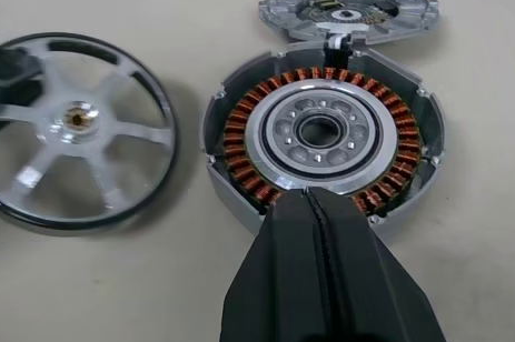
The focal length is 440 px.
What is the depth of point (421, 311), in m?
0.062
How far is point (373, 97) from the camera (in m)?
0.180
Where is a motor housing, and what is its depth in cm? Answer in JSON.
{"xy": [325, 134], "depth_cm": 17.5}
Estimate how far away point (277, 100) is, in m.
0.183
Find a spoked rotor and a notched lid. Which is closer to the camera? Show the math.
Spoked rotor: pixel (68, 148), depth ≈ 17.0 cm
Notched lid: pixel (348, 7), depth ≈ 23.2 cm
Comparison: 17.0 < 23.2
Answer: spoked rotor
